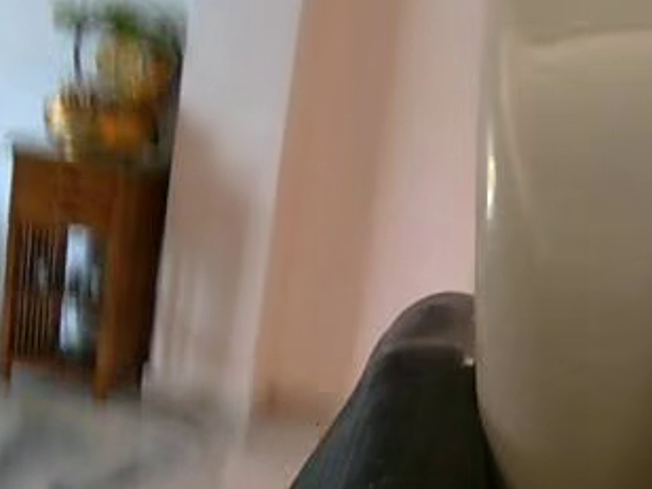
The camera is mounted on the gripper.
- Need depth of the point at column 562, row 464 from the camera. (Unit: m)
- 0.059 m
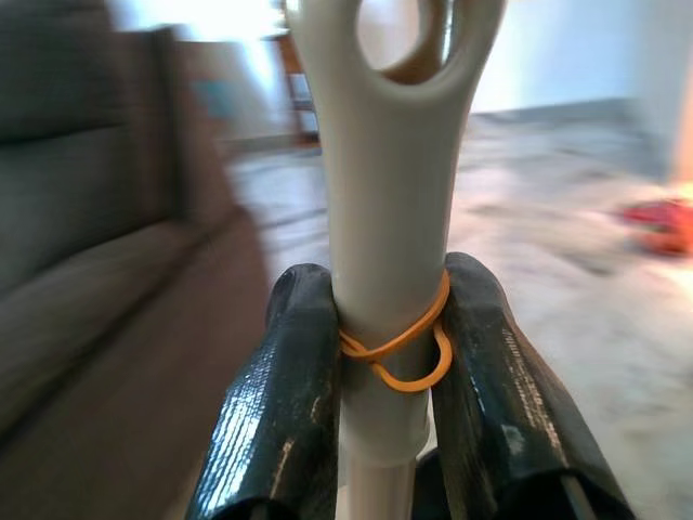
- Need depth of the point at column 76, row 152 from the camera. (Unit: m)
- 0.742 m
